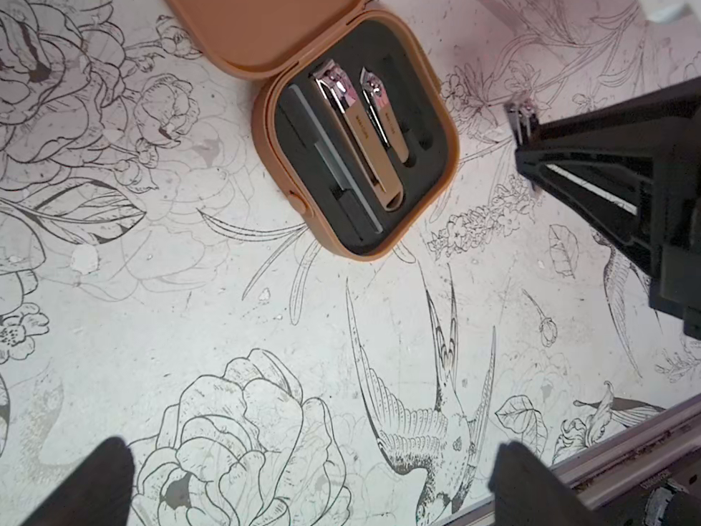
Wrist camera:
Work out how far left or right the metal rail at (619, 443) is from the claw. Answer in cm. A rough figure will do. 26 right
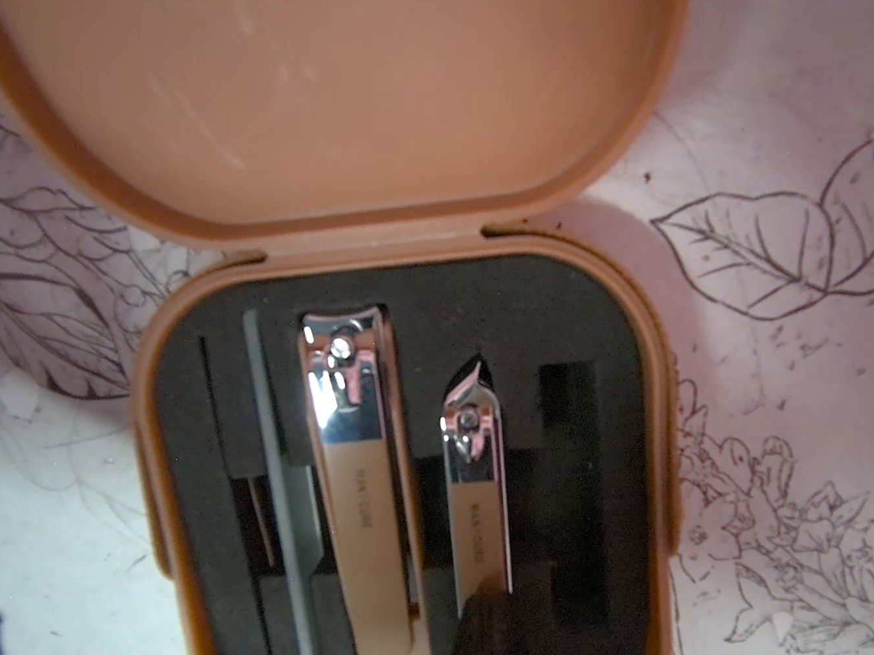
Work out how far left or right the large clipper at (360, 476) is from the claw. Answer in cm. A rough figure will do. 3 left
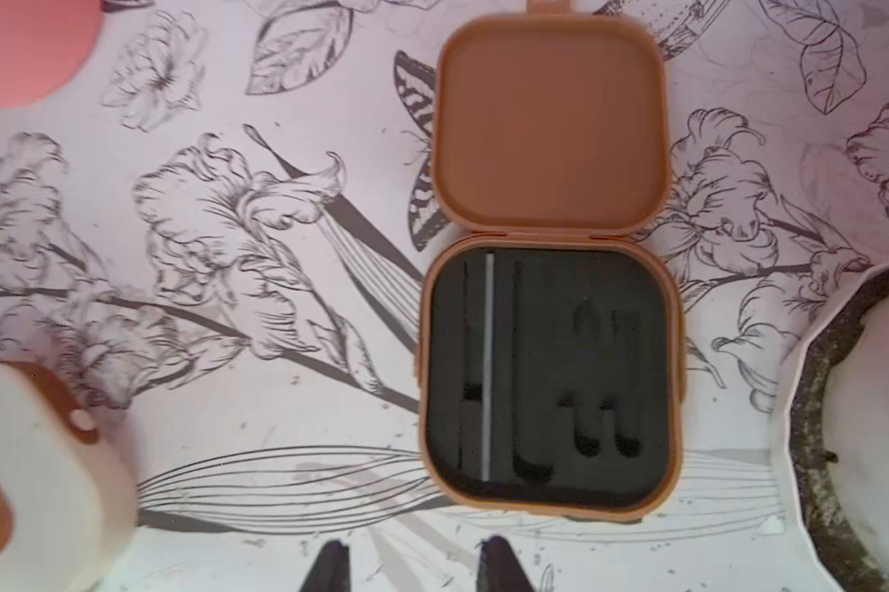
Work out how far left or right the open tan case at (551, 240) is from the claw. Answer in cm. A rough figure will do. 6 right
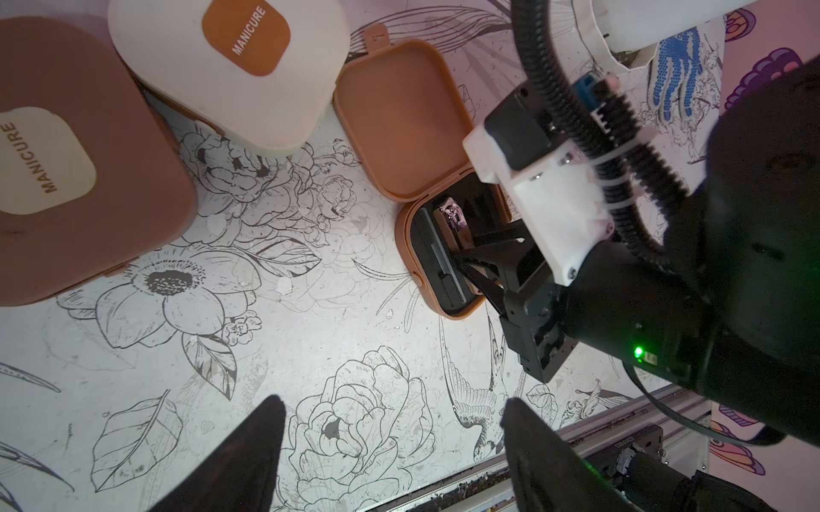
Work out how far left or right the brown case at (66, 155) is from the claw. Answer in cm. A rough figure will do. 16 left
